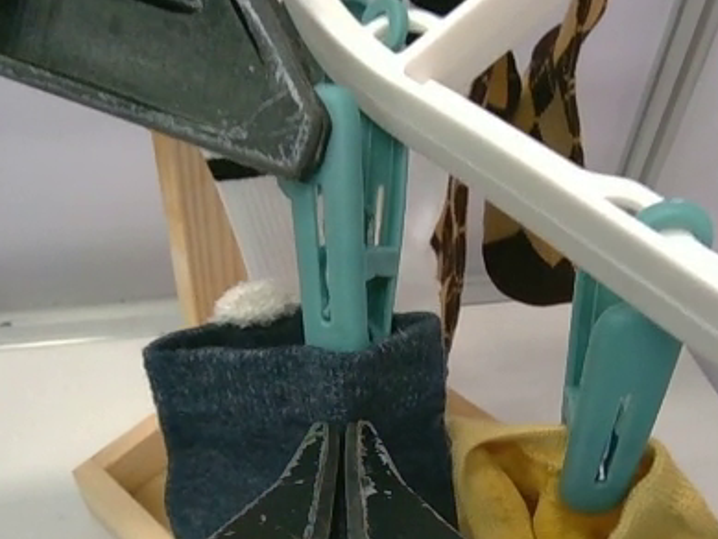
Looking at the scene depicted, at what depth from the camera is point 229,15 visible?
0.445 feet

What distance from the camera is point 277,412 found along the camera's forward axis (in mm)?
153

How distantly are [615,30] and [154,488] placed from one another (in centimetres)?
53.2

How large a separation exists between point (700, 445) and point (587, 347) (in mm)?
512

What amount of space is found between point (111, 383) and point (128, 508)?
6.18 inches

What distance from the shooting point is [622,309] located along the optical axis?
0.121 metres

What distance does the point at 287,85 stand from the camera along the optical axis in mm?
134

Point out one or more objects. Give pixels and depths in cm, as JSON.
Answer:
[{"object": "teal clip", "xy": [353, 211], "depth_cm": 13.8}, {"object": "navy sock", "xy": [235, 416], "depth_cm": 15.7}]

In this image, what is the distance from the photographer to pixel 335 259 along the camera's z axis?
0.142 m

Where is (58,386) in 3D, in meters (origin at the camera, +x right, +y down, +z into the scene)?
(-0.247, 0.096, 0.586)

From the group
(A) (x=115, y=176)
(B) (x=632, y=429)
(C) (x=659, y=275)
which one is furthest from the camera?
(A) (x=115, y=176)

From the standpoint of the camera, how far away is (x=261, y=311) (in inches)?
6.55

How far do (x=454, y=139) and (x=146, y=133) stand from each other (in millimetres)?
551

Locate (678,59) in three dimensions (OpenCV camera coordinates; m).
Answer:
(0.281, -0.183, 0.653)

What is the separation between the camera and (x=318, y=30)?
0.136 meters

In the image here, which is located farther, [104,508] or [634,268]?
[104,508]

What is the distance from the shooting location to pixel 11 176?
2.067 feet

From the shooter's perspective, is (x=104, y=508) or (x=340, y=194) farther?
(x=104, y=508)
